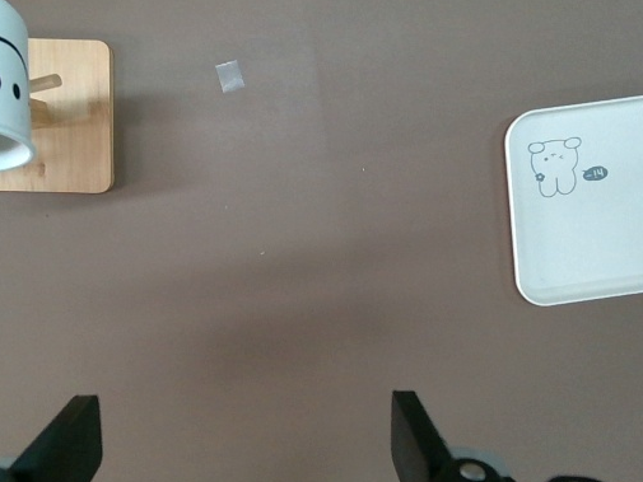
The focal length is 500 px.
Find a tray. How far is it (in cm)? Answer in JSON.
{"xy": [595, 168], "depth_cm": 54.3}
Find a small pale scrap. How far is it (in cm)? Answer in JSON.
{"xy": [229, 73], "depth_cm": 52.5}
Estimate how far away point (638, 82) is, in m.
0.53
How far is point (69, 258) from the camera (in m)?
0.54
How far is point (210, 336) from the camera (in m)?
0.56
